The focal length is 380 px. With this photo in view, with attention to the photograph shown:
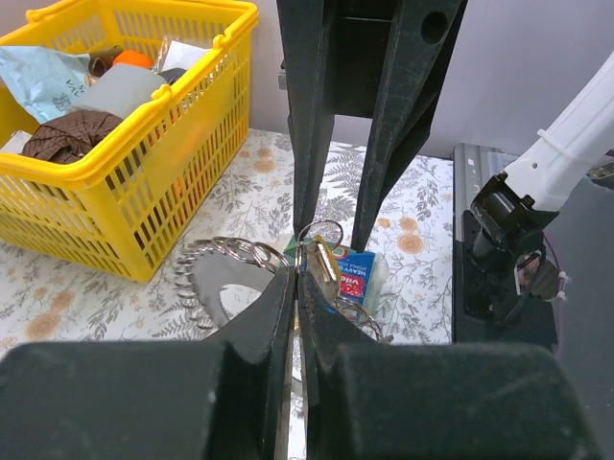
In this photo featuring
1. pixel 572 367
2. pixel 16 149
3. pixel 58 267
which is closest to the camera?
pixel 572 367

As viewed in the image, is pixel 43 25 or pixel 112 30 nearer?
pixel 43 25

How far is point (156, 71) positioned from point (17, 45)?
0.191m

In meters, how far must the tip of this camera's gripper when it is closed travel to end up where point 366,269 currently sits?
0.336

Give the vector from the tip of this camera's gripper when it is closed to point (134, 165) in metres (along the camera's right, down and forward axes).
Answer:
(-0.180, -0.093, 0.264)

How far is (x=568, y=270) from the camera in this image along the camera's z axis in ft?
1.807

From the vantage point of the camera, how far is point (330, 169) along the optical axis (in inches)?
27.69

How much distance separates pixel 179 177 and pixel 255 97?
0.331 metres

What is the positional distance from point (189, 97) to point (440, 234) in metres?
0.424

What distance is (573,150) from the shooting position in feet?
1.265

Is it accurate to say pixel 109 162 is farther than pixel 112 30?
No

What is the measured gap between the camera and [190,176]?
1.830ft

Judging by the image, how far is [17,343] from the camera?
480 mm

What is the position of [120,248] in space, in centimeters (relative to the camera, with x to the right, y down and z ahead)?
(-21.6, 1.8, 45.1)

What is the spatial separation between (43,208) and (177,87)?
0.204 meters

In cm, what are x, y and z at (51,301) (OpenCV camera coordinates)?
(-34.4, 9.4, 51.6)

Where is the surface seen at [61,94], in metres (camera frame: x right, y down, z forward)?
(-0.358, -0.209, 0.560)

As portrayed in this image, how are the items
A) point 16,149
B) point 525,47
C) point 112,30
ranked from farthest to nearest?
point 112,30 → point 525,47 → point 16,149

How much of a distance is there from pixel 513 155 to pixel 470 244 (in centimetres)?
29.2

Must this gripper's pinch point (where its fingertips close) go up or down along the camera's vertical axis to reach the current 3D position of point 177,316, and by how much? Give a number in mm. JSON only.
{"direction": "down", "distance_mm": 93}

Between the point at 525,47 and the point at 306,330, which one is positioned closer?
the point at 306,330

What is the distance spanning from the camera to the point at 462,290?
0.520 meters

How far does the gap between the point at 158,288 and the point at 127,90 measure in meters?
0.267

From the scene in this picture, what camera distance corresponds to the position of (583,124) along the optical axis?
1.219 feet

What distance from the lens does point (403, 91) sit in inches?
5.06

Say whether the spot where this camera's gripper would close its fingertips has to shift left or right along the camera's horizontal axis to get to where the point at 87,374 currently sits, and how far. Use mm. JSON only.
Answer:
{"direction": "left", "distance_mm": 17}

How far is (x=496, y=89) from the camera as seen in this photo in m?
0.657
